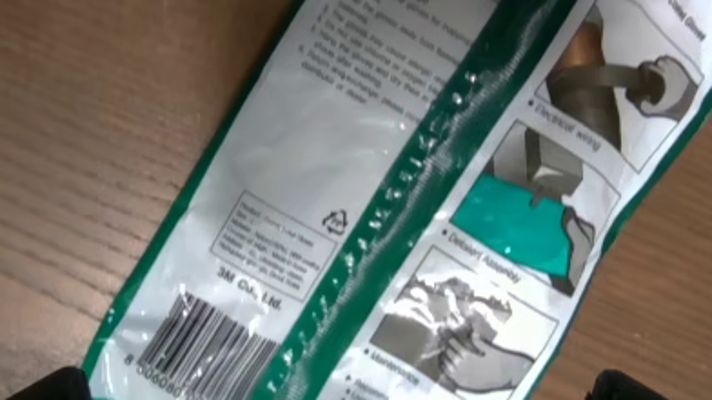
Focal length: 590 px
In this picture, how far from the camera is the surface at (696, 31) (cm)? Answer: The distance between the lens and the surface at (696, 31) is 18.7 cm.
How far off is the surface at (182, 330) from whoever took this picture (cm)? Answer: The depth of the surface at (182, 330) is 18.9 cm.
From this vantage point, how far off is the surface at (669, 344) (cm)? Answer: The z-distance from the camera to the surface at (669, 344) is 22.7 cm.
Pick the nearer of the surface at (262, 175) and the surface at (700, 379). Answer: When the surface at (262, 175) and the surface at (700, 379) are compared by distance to the camera, the closer is the surface at (262, 175).
